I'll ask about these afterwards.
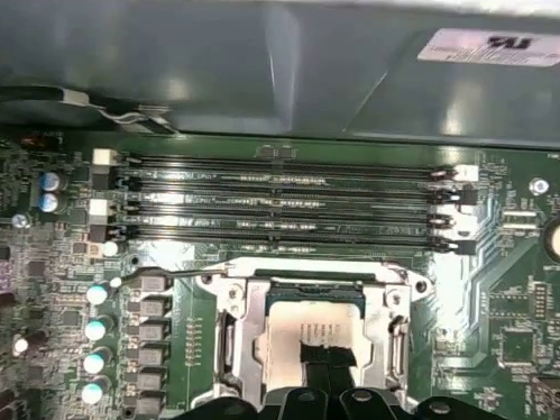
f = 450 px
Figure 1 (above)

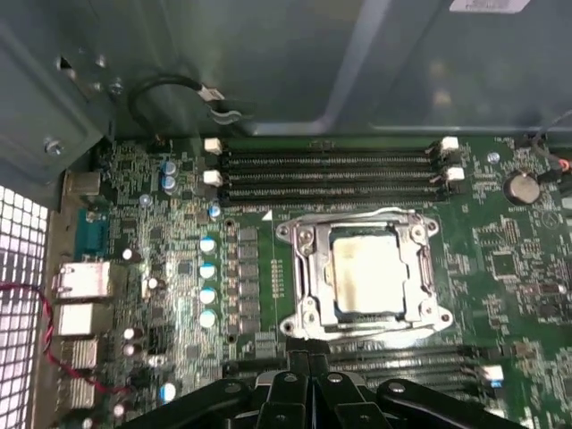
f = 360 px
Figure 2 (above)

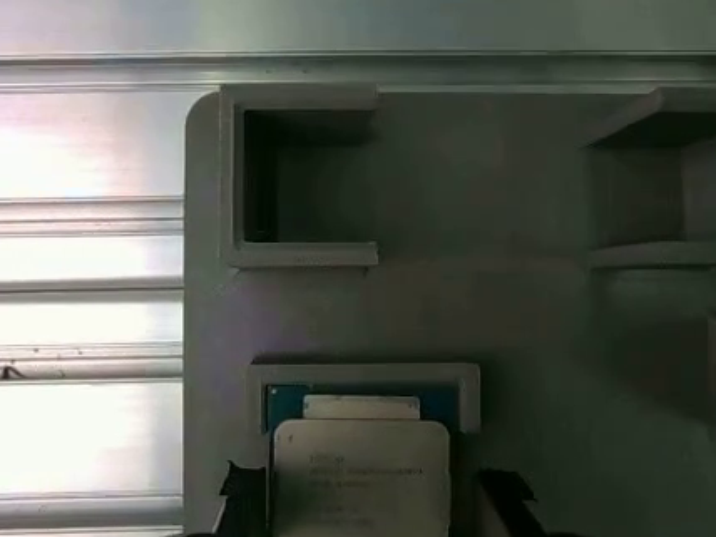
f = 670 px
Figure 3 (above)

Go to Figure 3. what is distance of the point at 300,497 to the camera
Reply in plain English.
Looks like 16.0 cm.
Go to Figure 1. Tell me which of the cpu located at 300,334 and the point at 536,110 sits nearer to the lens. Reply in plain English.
It's the point at 536,110.
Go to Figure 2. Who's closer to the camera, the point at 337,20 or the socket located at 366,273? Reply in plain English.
It's the point at 337,20.
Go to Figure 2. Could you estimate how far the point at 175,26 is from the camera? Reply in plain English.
Its depth is about 14.5 cm.
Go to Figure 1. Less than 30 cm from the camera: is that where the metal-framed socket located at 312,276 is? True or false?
true
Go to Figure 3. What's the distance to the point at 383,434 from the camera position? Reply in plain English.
The point at 383,434 sits about 16.2 cm away.
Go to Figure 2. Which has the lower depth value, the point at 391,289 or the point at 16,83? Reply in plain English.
The nearer one is the point at 16,83.
